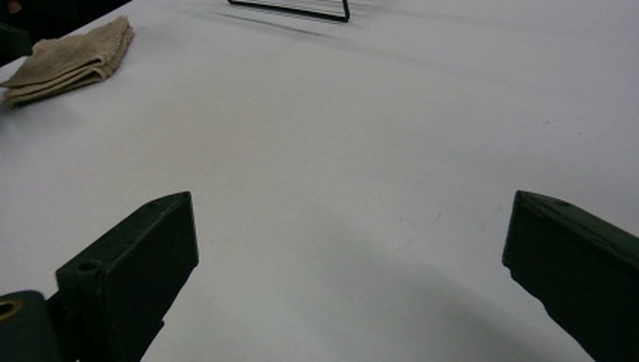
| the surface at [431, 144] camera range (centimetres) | 18.0 |
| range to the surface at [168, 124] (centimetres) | 26.1 |
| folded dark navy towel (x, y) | No folded dark navy towel visible. |
